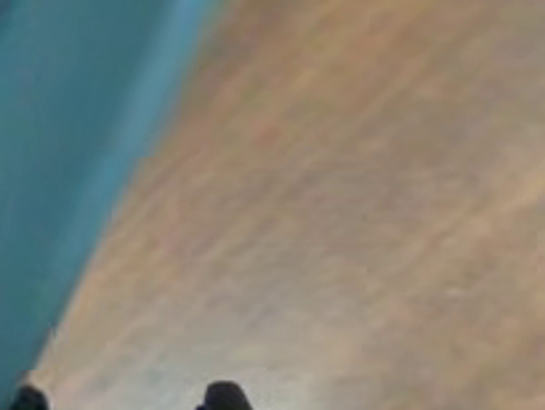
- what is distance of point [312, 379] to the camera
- It's 37.5cm away.
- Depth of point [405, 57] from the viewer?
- 33.6cm, roughly.
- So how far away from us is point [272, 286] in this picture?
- Roughly 36.6cm.
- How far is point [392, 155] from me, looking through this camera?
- About 34.7cm from the camera.
